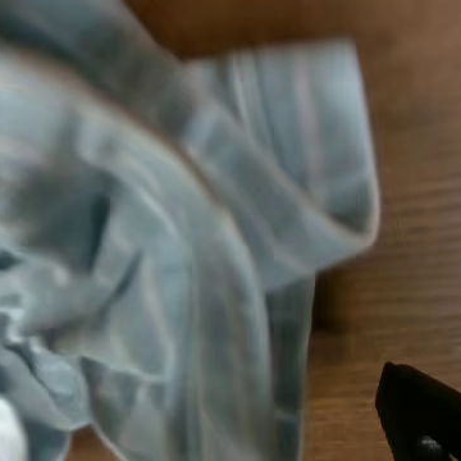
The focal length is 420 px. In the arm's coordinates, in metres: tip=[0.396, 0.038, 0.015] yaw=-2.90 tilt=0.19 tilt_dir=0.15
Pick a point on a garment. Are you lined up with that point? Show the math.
Garment: at (105, 199)
Where the gripper would land: (199, 337)
Offset right in the image ≈ -0.025 m
Offset up in the image ≈ 0.035 m
Image right, in the arm's axes = (cos(yaw), sin(yaw)) = (cos(-2.90), sin(-2.90)) = (-0.971, -0.239)
Image up, in the arm's axes = (-sin(yaw), cos(yaw)) = (0.239, -0.971)
Move = offset right × image right + offset up × image up = -0.025 × (-0.971, -0.239) + 0.035 × (0.239, -0.971) = (0.033, -0.028) m
Goal = tip + move = (0.396, 0.038) + (0.033, -0.028) = (0.429, 0.010) m
Length of the move = √(0.033² + (-0.028)²) = 0.043 m
Lined up (within 0.02 m)? 0.043 ≥ 0.02, so no
